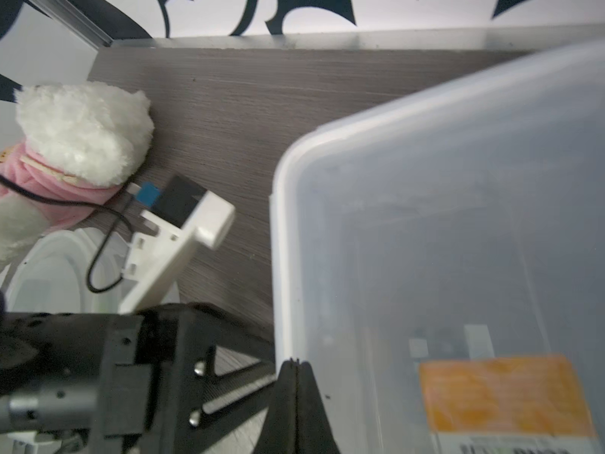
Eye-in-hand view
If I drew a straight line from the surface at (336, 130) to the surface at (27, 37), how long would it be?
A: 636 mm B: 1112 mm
A
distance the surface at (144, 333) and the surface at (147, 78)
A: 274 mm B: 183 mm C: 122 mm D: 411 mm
D
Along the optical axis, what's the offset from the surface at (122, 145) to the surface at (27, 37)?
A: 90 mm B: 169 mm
B
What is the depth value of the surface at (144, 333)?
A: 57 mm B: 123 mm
B
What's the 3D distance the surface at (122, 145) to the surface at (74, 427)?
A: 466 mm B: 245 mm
B
